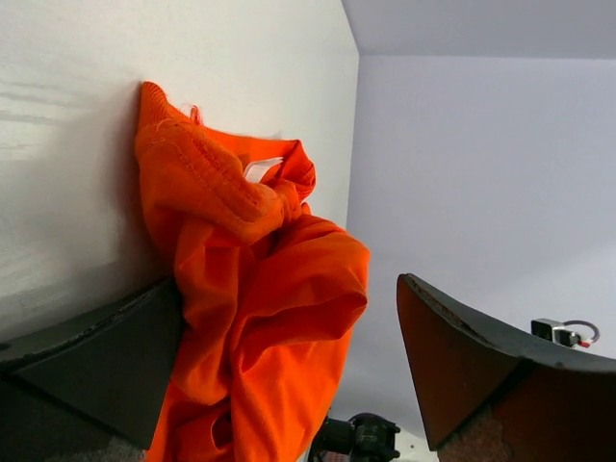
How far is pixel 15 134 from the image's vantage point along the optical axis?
85 mm

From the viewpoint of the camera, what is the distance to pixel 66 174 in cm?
10.0

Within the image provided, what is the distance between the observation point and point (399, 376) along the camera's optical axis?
1058mm

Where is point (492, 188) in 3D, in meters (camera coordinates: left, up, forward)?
(-0.442, 0.112, 0.892)

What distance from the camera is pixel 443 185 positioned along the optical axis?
0.91m

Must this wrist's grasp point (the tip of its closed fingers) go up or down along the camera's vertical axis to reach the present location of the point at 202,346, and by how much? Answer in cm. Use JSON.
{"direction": "down", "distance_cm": 2.2}

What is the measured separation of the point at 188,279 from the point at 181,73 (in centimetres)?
8.3

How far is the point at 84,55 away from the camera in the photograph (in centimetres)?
10.1

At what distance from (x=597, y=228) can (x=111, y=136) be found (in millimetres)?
1048

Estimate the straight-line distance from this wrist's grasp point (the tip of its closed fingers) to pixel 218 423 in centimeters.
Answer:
6.8

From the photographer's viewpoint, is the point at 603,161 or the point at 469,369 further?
the point at 603,161

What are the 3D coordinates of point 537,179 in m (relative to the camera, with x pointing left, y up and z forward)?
(-0.536, 0.129, 0.867)

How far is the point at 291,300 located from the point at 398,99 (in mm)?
848

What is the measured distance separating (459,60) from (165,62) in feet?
2.87

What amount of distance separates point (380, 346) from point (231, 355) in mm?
963

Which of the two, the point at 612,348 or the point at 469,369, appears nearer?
the point at 469,369

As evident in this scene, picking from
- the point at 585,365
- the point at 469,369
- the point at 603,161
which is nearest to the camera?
the point at 585,365

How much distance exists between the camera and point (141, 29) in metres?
0.12

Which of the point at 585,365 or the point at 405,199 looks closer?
the point at 585,365

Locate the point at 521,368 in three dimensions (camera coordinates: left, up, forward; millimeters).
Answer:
(-36, -22, 63)

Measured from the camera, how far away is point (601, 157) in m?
0.83

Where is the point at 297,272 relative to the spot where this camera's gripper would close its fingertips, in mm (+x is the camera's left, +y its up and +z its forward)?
(-2, 2, 1)

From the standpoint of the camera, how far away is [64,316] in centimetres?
10.3

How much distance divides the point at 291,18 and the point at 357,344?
91.9 centimetres

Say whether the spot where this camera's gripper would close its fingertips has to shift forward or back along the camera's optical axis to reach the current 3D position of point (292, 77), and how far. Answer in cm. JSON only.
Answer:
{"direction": "forward", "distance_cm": 15.7}

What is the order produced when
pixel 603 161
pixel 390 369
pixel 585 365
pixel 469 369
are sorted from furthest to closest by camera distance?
pixel 390 369, pixel 603 161, pixel 469 369, pixel 585 365

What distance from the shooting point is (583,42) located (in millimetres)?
697
